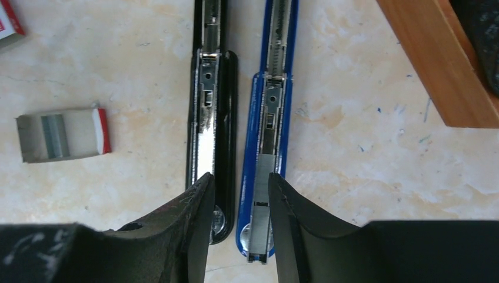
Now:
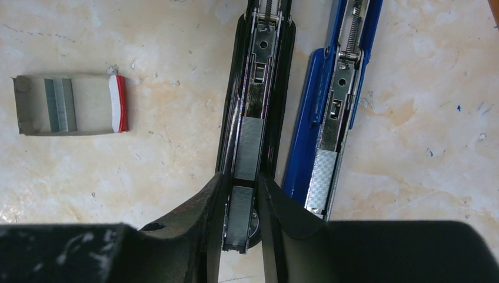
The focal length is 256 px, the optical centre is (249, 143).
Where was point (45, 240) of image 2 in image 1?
on the gripper
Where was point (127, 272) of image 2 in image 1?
on the gripper
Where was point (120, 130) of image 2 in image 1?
[104, 152]
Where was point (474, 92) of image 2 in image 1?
[389, 96]
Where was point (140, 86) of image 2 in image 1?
[118, 115]
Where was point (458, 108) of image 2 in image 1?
[378, 110]
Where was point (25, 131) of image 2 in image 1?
[27, 160]
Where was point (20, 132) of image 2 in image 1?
[24, 161]
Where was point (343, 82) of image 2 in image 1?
[273, 98]
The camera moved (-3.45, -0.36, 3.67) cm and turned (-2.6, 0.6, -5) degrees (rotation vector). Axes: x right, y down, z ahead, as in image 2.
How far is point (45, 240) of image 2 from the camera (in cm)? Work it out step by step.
In image 1: it moves with the camera, so can't triangulate
Depth by eye ≈ 3.2 cm
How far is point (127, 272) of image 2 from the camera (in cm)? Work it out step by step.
In image 1: it moves with the camera, so can't triangulate
Depth by eye ≈ 3.3 cm
